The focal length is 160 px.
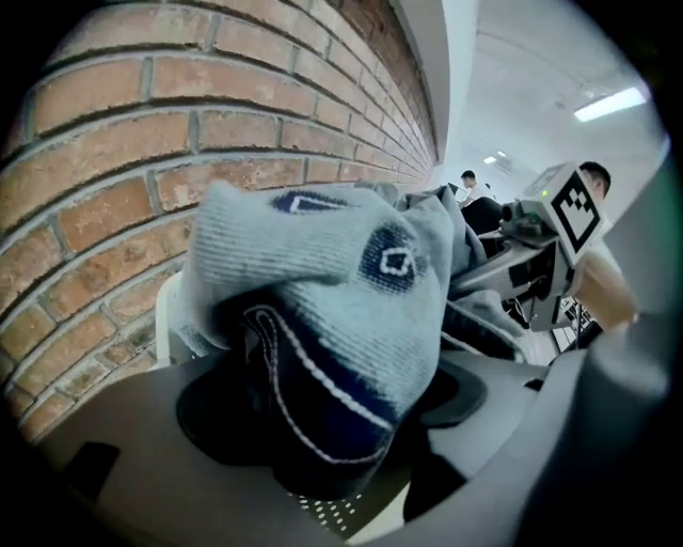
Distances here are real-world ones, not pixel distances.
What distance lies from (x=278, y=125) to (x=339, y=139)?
0.17 m

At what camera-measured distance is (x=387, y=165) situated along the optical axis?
0.58m

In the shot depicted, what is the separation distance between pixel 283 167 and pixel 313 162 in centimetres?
7.3

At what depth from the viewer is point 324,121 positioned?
233 mm

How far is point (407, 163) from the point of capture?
2.632ft

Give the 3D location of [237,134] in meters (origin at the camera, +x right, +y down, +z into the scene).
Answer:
(-0.125, -0.166, 0.141)

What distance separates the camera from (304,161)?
256 mm

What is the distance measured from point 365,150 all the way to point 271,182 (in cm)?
31.9

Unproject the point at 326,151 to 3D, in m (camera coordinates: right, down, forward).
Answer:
(-0.027, -0.241, 0.282)

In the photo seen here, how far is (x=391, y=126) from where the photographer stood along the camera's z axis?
430 millimetres

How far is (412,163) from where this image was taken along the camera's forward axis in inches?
35.74

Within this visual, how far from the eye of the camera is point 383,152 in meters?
0.49

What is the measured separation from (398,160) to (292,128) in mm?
656

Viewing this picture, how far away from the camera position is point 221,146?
13.6cm

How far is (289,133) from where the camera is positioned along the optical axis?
7.80 inches

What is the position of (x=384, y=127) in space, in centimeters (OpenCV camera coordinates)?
(14.5, -45.6, 40.4)

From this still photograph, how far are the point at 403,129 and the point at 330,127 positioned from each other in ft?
1.67
